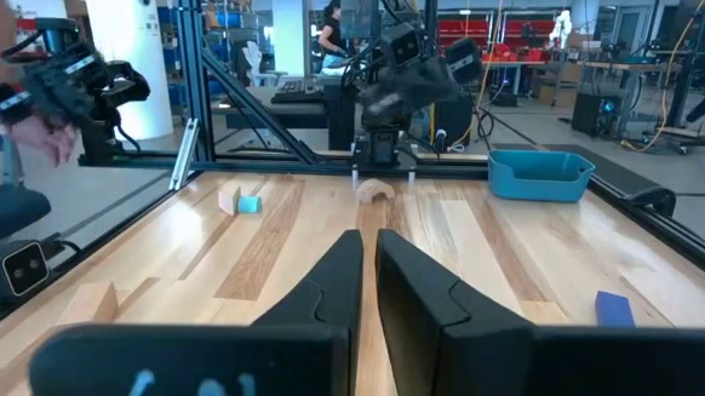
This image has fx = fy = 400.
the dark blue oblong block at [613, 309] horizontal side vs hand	right
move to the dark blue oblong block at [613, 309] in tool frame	right 24.5 cm, down 17.7 cm, forward 19.7 cm
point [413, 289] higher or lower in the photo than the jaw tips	lower
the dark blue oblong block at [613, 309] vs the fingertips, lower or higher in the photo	lower
